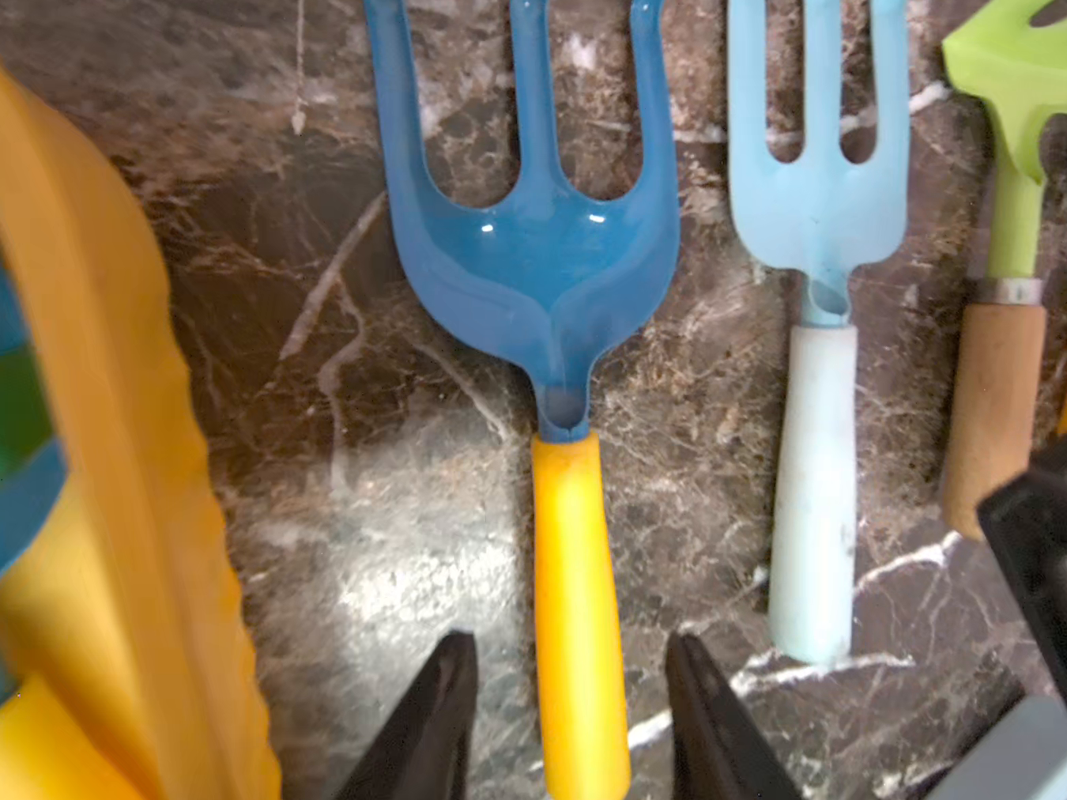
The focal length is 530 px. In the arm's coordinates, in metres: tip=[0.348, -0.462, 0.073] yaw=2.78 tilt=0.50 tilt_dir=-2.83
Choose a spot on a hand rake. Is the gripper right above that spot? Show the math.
Hand rake: at (558, 276)
Spot straight below the gripper: (490, 527)
Error right in the image ≈ 0.015 m
Error up in the image ≈ 0.063 m
Image right, in the arm's axes = (cos(yaw), sin(yaw)) = (cos(2.78), sin(2.78)) = (-0.935, 0.354)
Image up, in the arm's axes = (-sin(yaw), cos(yaw)) = (-0.354, -0.935)
Move = error right · image right + error up · image up = 0.015 · (-0.935, 0.354) + 0.063 · (-0.354, -0.935) = (-0.036, -0.054) m
New position = tip + move = (0.348, -0.462) + (-0.036, -0.054) = (0.312, -0.516) m
Length of the move = √((-0.036)² + (-0.054)²) = 0.065 m
Lined up (within 0.02 m)? 0.065 ≥ 0.02, so no
